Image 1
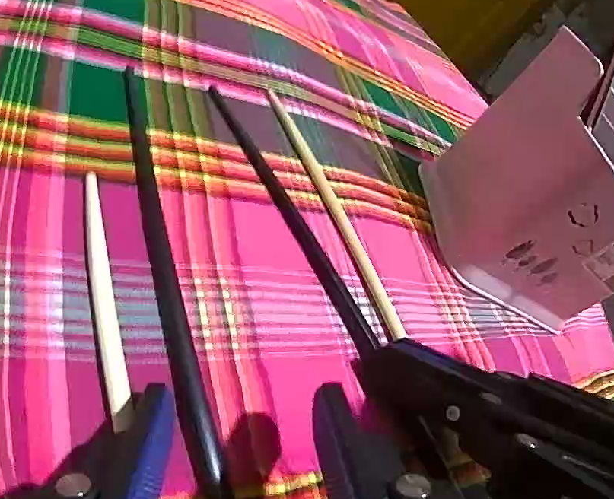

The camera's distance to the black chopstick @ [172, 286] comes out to 143 mm.
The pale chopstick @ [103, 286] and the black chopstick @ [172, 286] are 23 mm apart.
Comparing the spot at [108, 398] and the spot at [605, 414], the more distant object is the spot at [605, 414].
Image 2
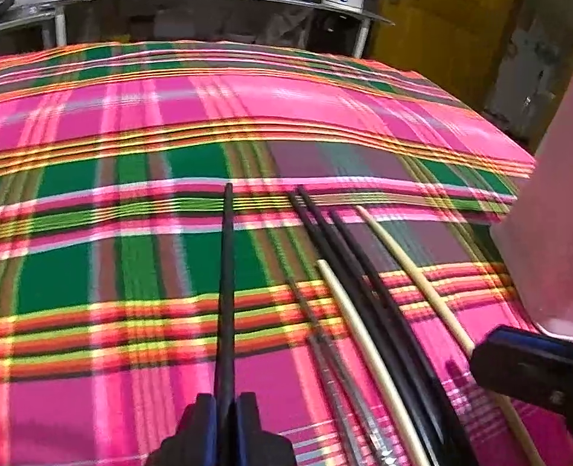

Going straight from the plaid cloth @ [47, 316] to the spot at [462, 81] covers 2067 mm.
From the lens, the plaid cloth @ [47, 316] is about 123 mm away.
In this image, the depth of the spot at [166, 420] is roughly 108 mm.
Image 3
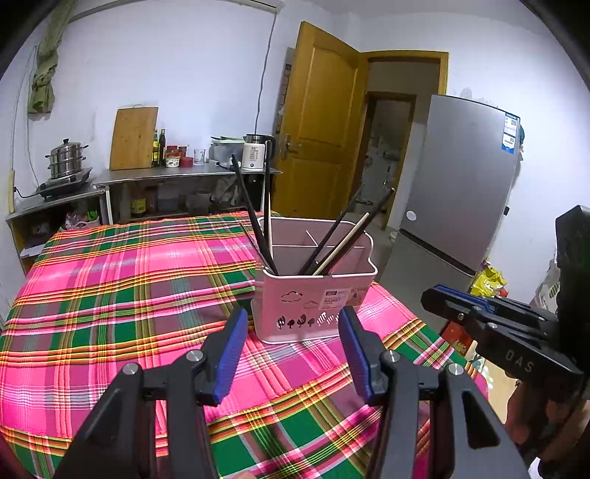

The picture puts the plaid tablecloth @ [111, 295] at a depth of 284 mm.
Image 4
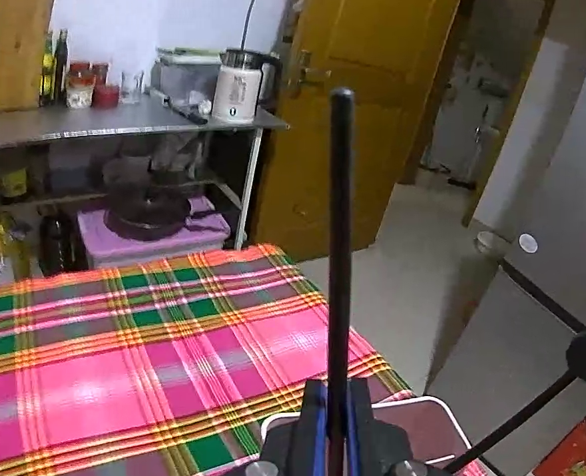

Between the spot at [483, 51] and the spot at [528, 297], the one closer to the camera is the spot at [528, 297].
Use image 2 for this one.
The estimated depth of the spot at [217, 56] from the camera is 399 mm.
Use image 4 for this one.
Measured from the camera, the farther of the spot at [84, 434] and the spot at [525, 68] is the spot at [525, 68].
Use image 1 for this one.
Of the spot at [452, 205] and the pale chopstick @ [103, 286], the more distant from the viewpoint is the spot at [452, 205].
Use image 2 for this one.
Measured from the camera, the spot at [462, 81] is 1694 mm away.
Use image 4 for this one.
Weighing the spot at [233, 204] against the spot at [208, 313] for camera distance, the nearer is the spot at [208, 313].
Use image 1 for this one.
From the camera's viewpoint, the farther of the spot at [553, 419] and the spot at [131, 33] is the spot at [131, 33].
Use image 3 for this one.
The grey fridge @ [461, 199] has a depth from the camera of 806 mm.
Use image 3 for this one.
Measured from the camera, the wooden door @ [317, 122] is 1533 mm away.
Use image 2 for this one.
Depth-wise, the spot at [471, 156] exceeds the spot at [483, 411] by 217 mm.
